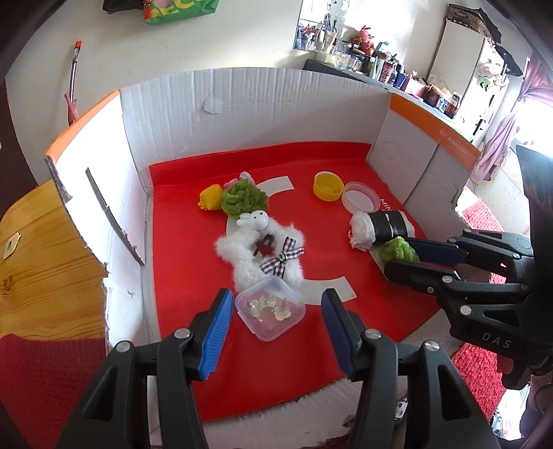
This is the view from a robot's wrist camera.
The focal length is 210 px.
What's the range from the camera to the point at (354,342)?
7.0cm

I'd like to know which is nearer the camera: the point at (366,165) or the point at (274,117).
the point at (274,117)

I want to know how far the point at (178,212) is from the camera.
16.8cm

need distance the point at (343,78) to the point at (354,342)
22.1cm

